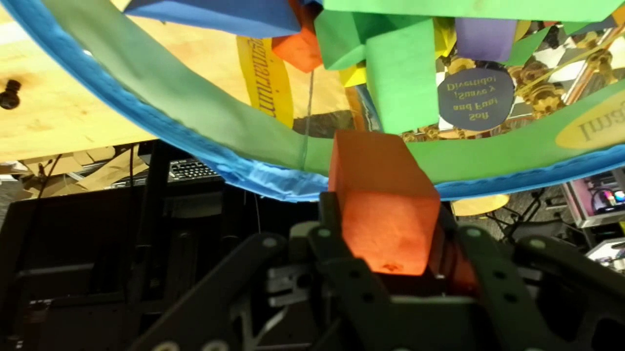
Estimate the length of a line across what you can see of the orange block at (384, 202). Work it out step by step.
True size ~ 4.0 cm
Edges: (338, 199), (439, 207)
Size in the image = sqrt((439 - 338)**2 + (207 - 199)**2) = 101 px
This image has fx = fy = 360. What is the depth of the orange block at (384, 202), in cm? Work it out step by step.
Distance = focal length * true size / size in the image = 360 * 4.0 / 101 = 14.3 cm
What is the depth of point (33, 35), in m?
0.14
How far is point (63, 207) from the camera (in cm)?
123.6
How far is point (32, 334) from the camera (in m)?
1.06
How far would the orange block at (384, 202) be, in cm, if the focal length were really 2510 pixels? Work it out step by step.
Distance = focal length * true size / size in the image = 2510 * 4.0 / 101 = 99.4 cm
